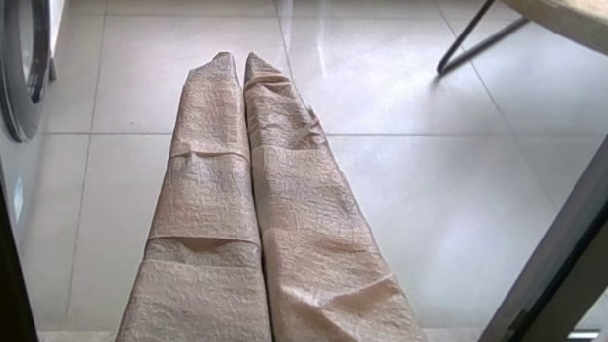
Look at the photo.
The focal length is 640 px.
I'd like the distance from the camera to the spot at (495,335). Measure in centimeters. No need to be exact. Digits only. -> 133
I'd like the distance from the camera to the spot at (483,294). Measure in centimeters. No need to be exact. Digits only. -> 159
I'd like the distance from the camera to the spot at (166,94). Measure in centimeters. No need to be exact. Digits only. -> 181
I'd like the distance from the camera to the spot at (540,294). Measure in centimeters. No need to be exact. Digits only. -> 120
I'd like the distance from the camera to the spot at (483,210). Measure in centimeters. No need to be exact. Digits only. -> 173
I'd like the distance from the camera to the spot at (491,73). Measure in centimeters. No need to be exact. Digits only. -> 211
